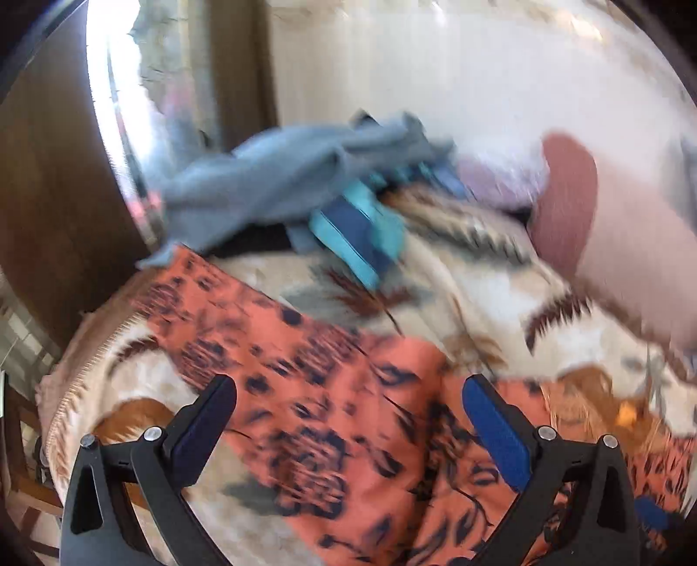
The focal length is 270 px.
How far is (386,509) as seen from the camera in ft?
0.46

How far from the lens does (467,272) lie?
342 millimetres

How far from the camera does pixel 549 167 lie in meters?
0.36

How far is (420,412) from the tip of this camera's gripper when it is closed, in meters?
0.08

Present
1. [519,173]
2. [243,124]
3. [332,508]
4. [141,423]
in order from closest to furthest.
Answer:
[332,508], [141,423], [519,173], [243,124]

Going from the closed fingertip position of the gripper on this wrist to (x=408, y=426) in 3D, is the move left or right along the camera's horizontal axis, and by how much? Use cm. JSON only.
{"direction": "right", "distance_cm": 4.3}

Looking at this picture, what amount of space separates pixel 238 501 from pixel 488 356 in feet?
0.91

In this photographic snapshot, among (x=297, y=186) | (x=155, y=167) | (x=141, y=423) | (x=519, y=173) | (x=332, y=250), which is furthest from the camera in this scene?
(x=155, y=167)

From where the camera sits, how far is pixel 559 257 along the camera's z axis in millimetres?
379

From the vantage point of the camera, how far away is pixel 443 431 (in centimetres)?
19.0

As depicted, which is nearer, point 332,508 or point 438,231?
point 332,508

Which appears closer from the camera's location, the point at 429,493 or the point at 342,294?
the point at 429,493

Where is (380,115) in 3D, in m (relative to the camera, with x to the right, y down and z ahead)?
(0.103, -0.587, 0.701)

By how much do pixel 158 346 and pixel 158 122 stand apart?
0.64 m

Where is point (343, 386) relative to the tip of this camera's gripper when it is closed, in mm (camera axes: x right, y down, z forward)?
(-3, 40, 93)

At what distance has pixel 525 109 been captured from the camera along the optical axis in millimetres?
444

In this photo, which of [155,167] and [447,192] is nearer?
[447,192]

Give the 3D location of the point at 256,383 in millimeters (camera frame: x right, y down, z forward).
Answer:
(-88, 82, 240)

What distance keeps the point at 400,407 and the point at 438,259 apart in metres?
0.21

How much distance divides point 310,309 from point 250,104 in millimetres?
807

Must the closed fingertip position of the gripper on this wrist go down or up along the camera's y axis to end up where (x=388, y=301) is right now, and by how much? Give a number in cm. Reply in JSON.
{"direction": "up", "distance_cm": 3.2}

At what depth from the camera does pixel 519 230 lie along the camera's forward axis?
0.43 meters

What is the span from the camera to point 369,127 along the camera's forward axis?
40.9 centimetres

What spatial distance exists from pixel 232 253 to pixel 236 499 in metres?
0.33

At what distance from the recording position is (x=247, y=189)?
0.30 m

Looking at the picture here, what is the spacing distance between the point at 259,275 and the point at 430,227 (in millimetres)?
260

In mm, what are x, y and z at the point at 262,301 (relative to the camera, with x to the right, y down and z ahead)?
(-102, 3, 310)
